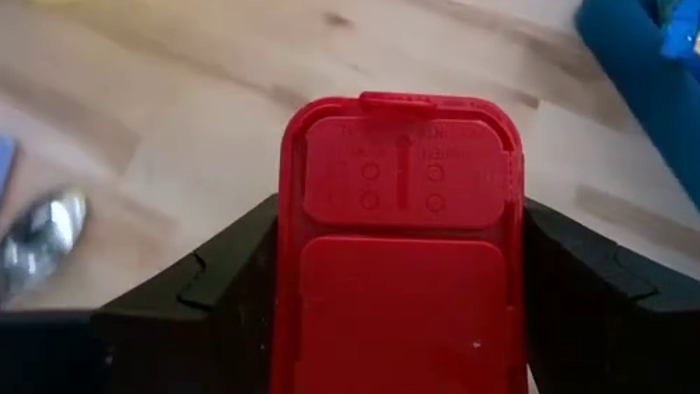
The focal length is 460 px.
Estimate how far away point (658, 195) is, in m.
0.30
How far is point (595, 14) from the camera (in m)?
0.31
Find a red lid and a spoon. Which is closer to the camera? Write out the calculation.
Red lid: pixel (401, 311), depth ≈ 8.4 cm
Spoon: pixel (39, 240), depth ≈ 28.2 cm
Compare the depths: 8.4 < 28.2
Closer to the camera: red lid
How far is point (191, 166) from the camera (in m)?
0.31
